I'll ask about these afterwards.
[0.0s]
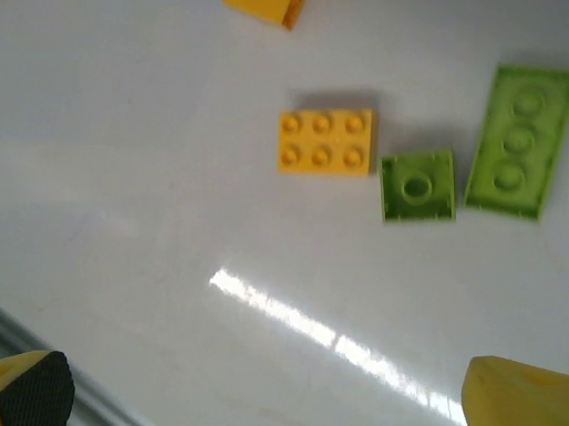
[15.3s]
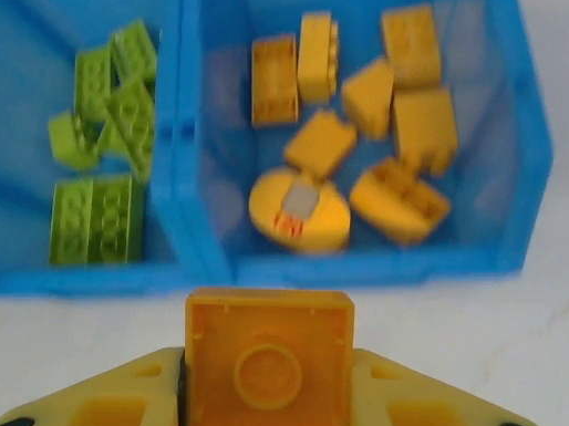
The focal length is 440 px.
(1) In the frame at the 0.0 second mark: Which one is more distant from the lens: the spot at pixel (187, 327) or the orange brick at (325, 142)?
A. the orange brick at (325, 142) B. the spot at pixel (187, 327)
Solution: B.
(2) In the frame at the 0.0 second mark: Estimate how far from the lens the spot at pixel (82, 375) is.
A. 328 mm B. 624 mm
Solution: A.
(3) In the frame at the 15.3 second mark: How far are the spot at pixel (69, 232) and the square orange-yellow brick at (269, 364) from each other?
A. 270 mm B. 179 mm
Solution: A.
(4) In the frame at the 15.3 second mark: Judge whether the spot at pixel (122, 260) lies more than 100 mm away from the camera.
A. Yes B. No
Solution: A.
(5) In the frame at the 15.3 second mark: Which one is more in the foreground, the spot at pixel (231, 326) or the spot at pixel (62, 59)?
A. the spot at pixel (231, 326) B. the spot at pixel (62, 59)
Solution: A.
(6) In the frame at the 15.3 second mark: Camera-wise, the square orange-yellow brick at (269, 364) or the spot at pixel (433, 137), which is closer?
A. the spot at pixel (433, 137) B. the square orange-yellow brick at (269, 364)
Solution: B.
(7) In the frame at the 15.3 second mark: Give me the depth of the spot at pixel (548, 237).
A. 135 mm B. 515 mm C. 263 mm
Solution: C.
